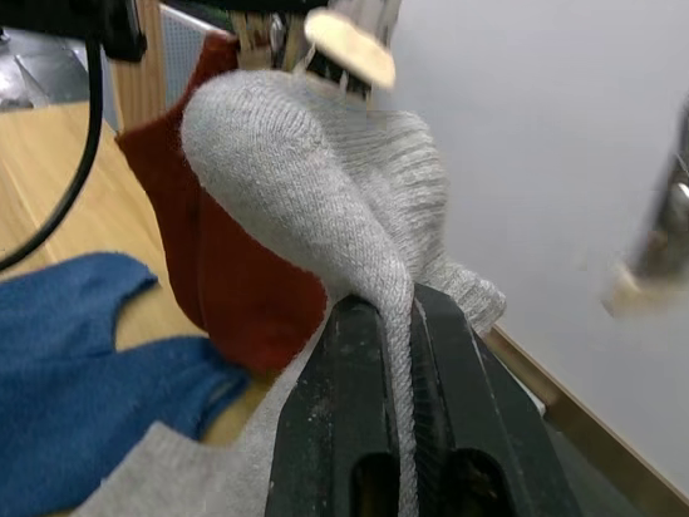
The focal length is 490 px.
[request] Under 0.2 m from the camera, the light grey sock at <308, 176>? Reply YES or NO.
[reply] YES
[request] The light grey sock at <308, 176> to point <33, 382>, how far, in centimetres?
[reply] 26.2 cm or so.
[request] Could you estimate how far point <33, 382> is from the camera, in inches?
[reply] It's 10.9 in away.
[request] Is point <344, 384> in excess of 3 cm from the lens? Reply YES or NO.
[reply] YES
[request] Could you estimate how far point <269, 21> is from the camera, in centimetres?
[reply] About 15.3 cm.
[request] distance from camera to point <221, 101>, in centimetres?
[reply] That's 9.7 cm.
